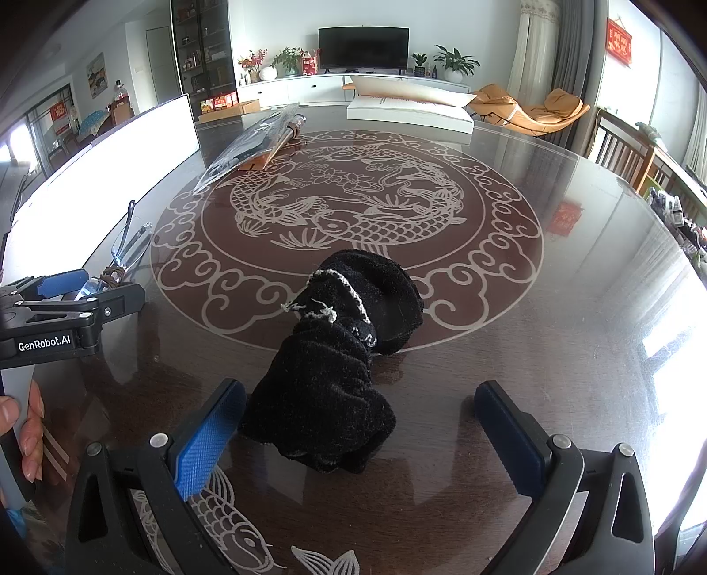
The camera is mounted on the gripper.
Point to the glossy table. <553, 336>
